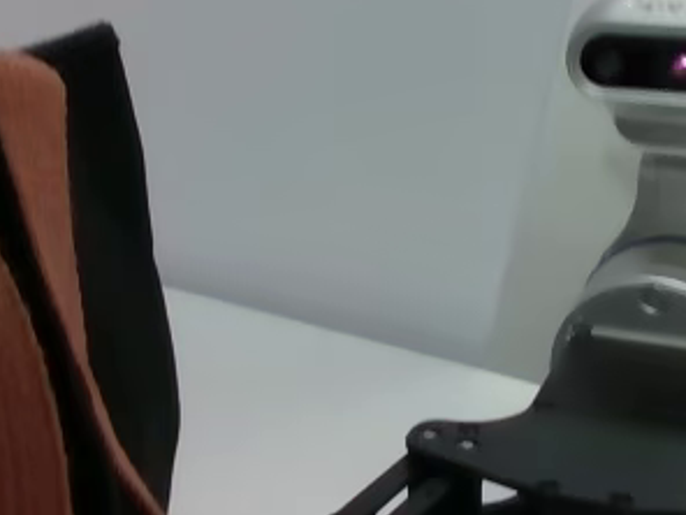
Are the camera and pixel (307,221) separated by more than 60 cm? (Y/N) Y
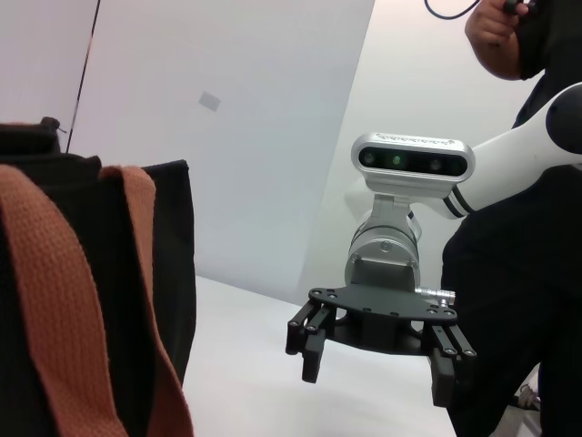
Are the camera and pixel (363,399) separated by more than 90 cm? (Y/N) N
